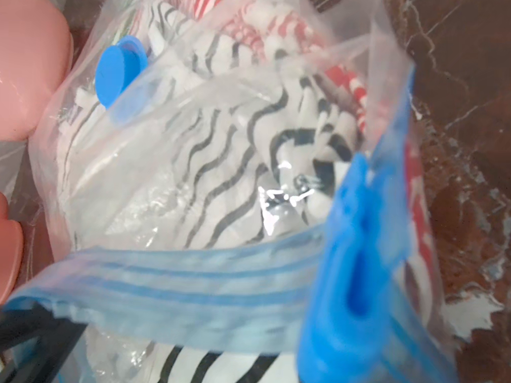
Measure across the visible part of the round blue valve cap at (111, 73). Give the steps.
True size: about 4.3 cm
Edges: (95, 91), (140, 42)
Size in the image = sqrt((140 - 95)^2 + (91 - 42)^2) = 67 px
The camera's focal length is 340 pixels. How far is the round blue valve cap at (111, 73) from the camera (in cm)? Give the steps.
Depth = focal length * true size / size in the image = 340 * 4.3 / 67 = 21.8 cm
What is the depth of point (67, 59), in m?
0.394
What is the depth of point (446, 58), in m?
0.149
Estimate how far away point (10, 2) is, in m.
0.346
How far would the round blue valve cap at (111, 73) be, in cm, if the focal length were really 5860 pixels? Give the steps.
Depth = focal length * true size / size in the image = 5860 * 4.3 / 67 = 376.1 cm
